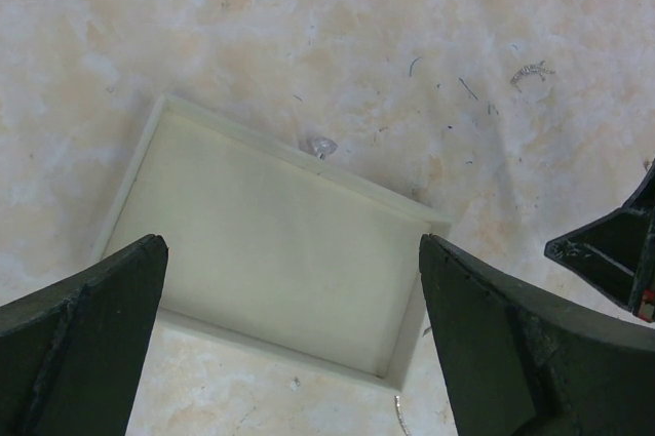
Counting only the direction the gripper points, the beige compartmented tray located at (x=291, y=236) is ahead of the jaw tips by 9.7 centimetres.
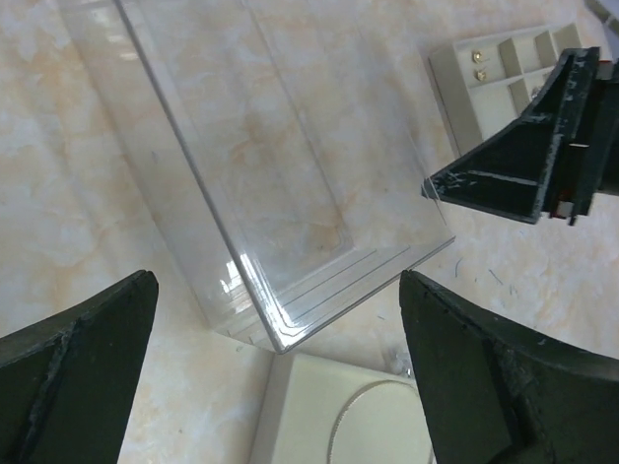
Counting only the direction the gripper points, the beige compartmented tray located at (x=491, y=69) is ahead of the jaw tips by 34.1 centimetres.
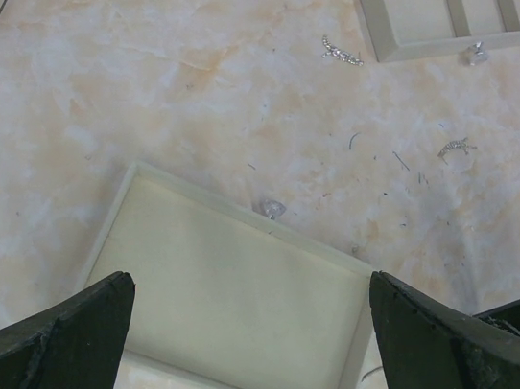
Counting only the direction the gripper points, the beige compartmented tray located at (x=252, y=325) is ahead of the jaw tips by 7.4 centimetres.
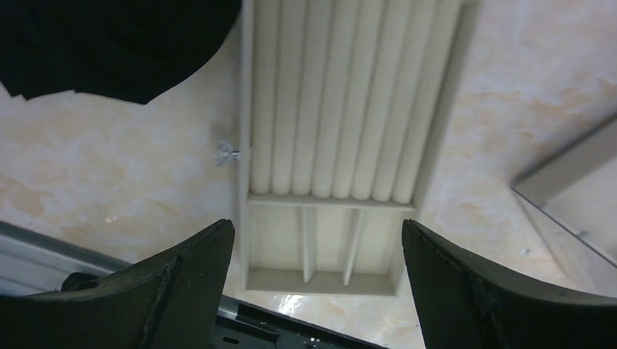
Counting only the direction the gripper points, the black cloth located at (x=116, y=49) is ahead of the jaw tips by 10.1 centimetres.
